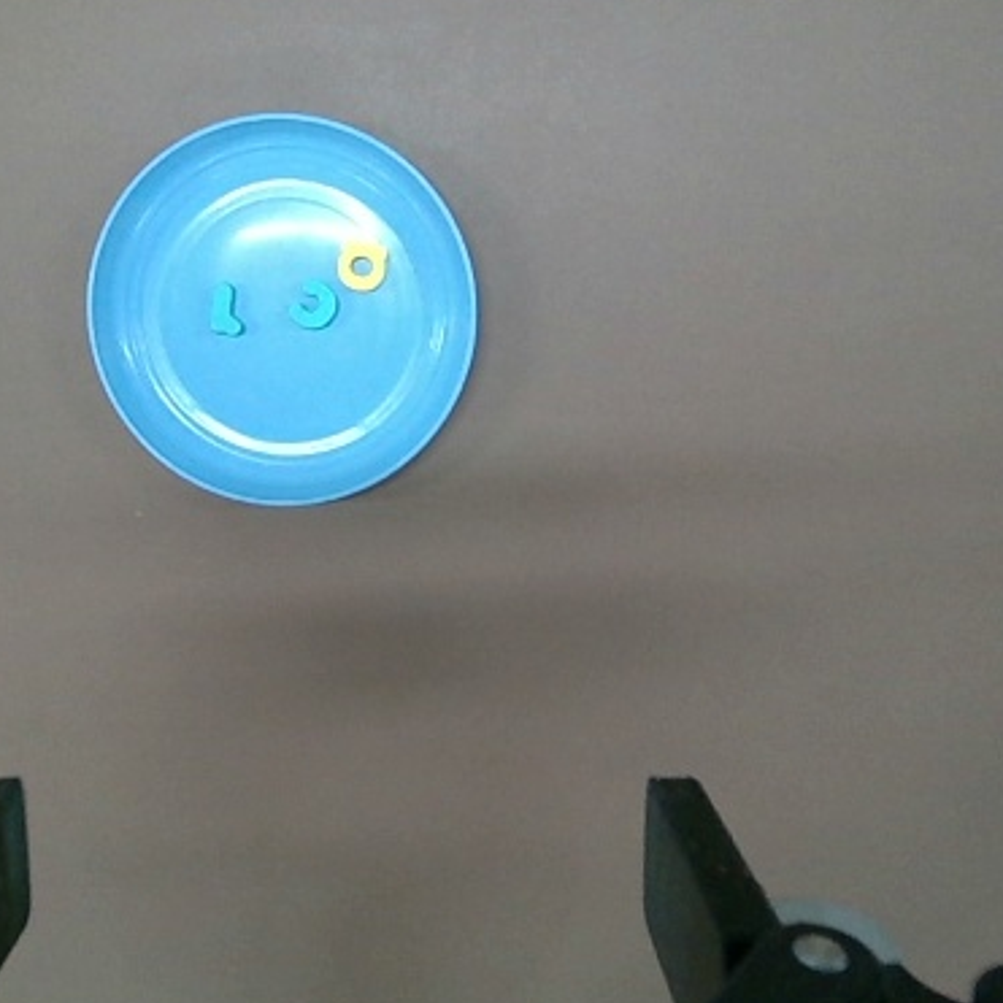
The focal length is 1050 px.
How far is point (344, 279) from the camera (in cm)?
54.1
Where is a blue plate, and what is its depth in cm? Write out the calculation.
Location: (279, 296)
Edges: (281, 114), (281, 504)
Span in pixels = 504 - 114 = 390 px
True span: about 19.8 cm
Distance = focal length * true span / span in pixels = 1050 * 19.8 / 390 = 53.3 cm
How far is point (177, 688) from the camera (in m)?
0.583
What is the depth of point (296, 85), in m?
0.537
